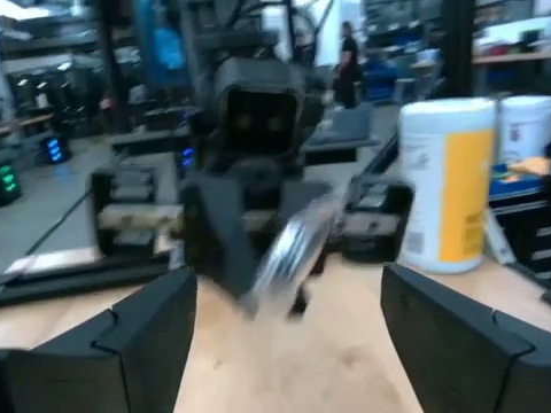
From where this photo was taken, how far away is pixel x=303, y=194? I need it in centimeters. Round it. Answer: 20
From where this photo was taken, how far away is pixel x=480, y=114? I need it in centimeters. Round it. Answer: 43
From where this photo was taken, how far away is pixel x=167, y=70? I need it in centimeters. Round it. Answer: 98
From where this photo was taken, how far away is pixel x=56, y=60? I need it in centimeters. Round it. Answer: 513
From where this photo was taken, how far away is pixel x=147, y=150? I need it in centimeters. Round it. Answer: 109
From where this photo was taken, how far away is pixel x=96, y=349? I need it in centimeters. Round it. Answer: 6
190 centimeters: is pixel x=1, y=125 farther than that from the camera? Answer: Yes.
